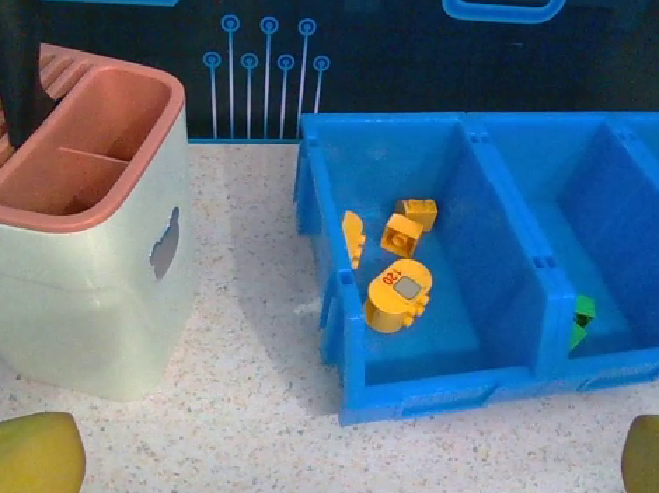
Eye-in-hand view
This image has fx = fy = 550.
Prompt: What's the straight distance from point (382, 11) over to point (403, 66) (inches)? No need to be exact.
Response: About 3 inches.

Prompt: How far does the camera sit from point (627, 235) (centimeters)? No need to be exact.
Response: About 49 centimeters.

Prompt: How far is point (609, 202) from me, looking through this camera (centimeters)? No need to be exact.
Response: About 51 centimeters.

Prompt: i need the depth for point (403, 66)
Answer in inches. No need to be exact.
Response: About 23 inches.

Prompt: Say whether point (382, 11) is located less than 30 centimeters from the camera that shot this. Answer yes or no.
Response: No.

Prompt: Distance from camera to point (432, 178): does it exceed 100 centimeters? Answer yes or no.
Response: No.

